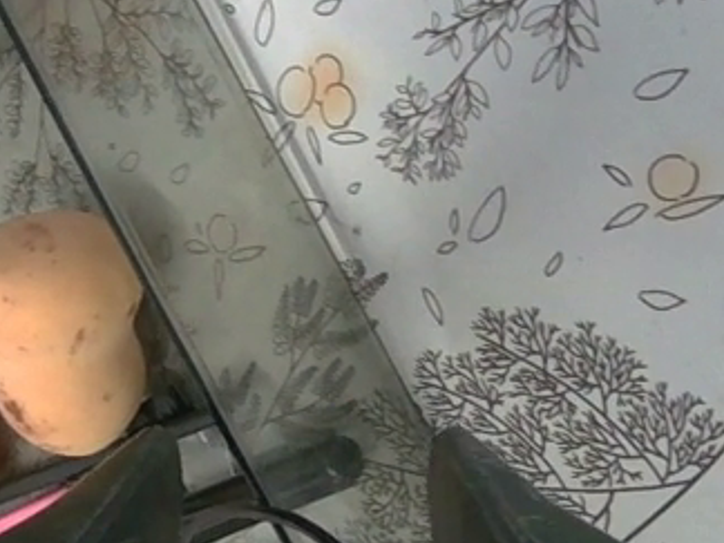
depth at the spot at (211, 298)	212 millimeters
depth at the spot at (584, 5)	152 millimeters
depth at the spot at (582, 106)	156 millimeters
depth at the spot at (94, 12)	211 millimeters
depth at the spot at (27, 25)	222 millimeters
